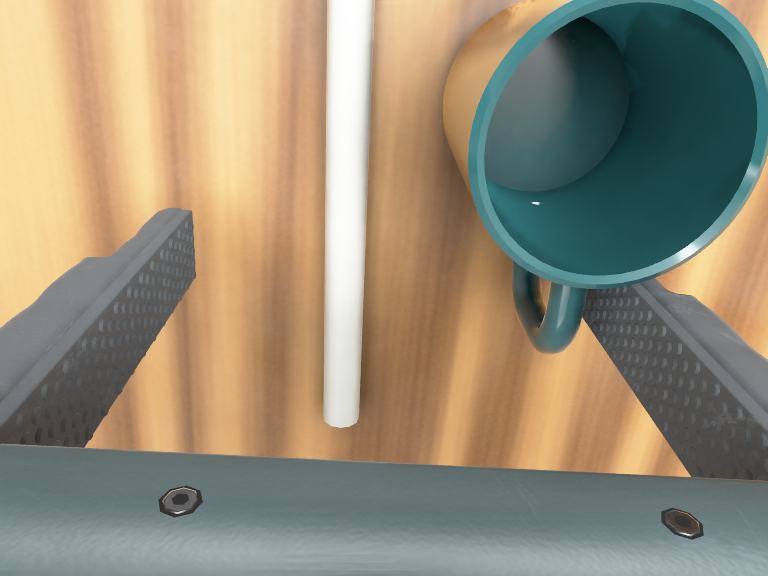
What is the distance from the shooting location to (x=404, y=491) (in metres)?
0.074

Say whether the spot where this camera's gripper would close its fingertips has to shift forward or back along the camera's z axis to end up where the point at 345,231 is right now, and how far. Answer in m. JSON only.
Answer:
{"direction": "forward", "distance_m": 0.026}

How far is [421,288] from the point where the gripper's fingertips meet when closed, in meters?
0.057

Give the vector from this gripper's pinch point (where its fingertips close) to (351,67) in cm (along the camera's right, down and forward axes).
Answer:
(-1.3, -6.4, 0.2)

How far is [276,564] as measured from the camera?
2.49 inches

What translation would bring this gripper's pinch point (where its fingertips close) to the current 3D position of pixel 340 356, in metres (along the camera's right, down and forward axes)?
(-0.020, 0.039, 0.049)

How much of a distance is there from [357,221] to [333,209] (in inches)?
0.40

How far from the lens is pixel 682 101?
0.614 ft

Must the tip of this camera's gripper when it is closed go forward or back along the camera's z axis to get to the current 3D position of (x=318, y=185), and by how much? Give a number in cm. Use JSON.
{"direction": "forward", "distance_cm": 3.5}

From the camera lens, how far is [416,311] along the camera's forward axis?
0.266m

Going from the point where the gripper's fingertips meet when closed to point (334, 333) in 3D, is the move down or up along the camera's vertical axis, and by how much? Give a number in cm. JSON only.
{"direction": "down", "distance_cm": 2.9}

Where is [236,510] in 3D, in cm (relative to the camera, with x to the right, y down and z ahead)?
(-1.7, 2.5, 6.9)

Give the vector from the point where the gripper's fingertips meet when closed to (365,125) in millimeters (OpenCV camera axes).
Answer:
(-8, -48, 13)

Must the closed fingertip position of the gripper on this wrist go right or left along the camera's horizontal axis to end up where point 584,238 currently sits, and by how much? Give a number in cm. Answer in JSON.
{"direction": "right", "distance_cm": 6.1}

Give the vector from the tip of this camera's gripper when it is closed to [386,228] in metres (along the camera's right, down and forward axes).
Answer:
(-0.001, -0.014, 0.043)

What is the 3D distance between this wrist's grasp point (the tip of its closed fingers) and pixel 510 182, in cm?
6.3

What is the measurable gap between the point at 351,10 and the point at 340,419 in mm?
163

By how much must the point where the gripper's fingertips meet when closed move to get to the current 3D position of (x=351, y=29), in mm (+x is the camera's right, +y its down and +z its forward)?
(-12, -75, -3)

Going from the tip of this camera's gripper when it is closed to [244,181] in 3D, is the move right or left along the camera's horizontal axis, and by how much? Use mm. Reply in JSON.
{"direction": "left", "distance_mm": 56}
